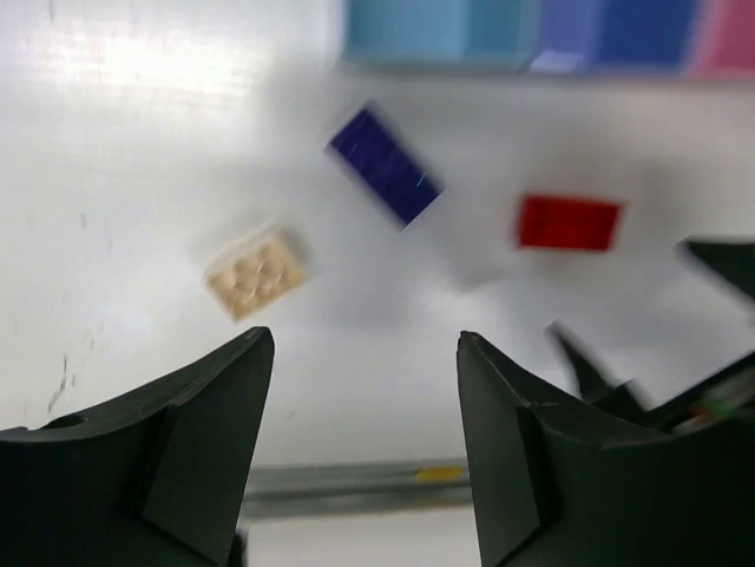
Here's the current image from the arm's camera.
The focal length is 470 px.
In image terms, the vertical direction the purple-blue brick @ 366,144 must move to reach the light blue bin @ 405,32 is up.
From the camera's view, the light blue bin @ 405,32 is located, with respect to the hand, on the right.
